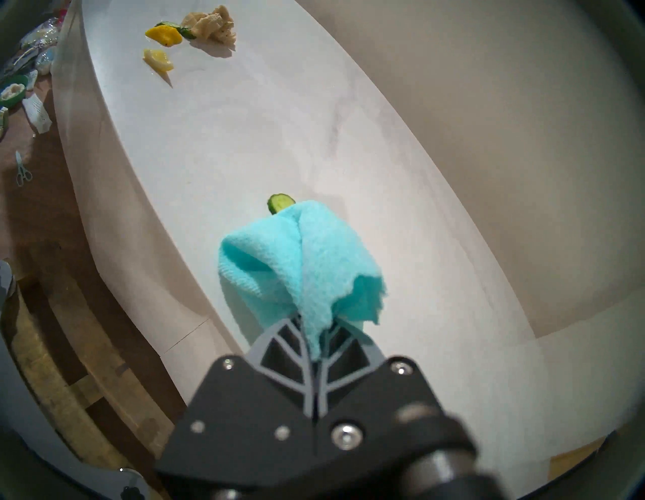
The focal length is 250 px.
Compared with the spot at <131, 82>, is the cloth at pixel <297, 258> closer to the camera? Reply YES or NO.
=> YES.
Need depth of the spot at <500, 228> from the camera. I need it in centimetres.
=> Roughly 89.6 centimetres.
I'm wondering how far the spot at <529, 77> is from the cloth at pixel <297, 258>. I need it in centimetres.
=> Roughly 106.5 centimetres.
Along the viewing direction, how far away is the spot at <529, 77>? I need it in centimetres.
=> Roughly 63.9 centimetres.
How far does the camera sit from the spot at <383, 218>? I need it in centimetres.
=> Roughly 31.9 centimetres.
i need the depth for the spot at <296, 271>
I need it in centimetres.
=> Roughly 10.6 centimetres.
